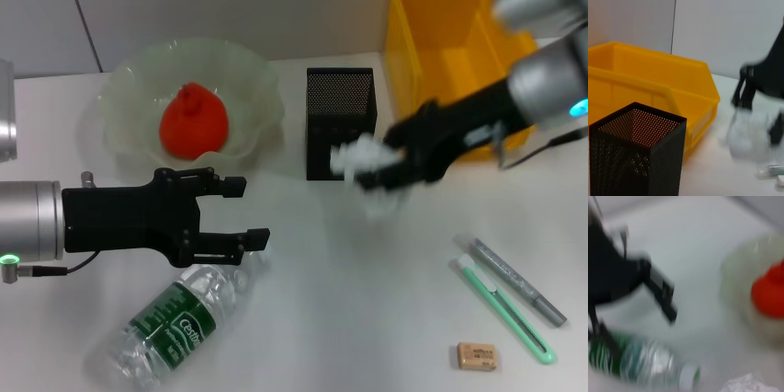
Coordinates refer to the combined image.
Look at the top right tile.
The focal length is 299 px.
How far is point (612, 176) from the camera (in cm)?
30.0
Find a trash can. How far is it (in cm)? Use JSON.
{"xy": [633, 83], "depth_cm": 40.3}
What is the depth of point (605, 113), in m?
0.437
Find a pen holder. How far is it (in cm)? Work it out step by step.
Position in the image: (637, 156)
Endpoints: (589, 149), (683, 149)
Apparent size = 683 − 589 = 94 px
Physical size ≈ 9.7 cm
Depth = focal length × physical size / apparent size = 299 × 9.7 / 94 = 30.9 cm
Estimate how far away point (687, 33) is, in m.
0.817
